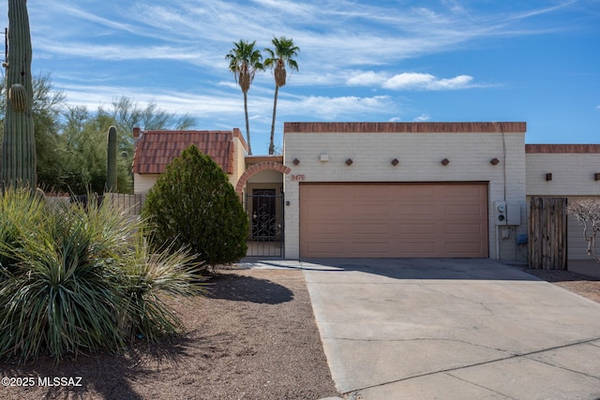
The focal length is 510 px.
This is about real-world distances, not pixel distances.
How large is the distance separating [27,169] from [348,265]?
7810mm

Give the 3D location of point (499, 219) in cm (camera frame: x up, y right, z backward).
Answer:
(-56, 564, -1445)

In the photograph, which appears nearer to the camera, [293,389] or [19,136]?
[293,389]

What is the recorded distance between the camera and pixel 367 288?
10.1 metres

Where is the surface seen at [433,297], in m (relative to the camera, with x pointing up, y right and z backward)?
(-1.79, 2.45, -9.38)

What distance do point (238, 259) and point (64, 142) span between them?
1640 centimetres

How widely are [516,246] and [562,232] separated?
1809 millimetres

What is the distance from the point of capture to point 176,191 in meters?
9.80

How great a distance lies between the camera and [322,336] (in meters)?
6.59

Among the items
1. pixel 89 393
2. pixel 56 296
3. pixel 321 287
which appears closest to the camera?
pixel 89 393

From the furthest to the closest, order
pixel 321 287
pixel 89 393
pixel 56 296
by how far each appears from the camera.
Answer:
pixel 321 287
pixel 56 296
pixel 89 393

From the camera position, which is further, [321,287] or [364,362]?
[321,287]

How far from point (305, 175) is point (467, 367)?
9657 millimetres

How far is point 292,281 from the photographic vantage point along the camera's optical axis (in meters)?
10.6

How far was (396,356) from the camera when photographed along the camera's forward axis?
5836 millimetres

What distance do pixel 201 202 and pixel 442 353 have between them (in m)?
5.50

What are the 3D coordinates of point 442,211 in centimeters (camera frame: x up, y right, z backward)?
(-33, 413, -1486)

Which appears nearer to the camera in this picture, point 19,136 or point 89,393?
point 89,393

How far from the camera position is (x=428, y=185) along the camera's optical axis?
14.9 meters

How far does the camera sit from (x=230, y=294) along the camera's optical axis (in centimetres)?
873

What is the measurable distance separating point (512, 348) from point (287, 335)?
276 cm

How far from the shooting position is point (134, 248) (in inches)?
258

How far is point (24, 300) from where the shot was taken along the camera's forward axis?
17.0ft
